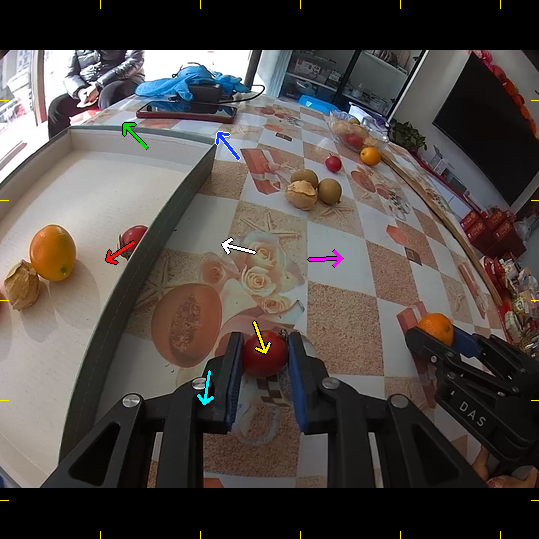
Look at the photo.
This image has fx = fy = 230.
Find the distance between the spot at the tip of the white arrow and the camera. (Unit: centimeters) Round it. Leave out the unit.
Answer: 16
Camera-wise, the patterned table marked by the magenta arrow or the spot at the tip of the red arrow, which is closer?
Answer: spot at the tip of the red arrow
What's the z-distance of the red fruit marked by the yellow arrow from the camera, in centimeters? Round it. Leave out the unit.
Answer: 10
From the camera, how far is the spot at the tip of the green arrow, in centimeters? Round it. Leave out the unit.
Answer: 24
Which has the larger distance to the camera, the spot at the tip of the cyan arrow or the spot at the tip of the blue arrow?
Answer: spot at the tip of the blue arrow
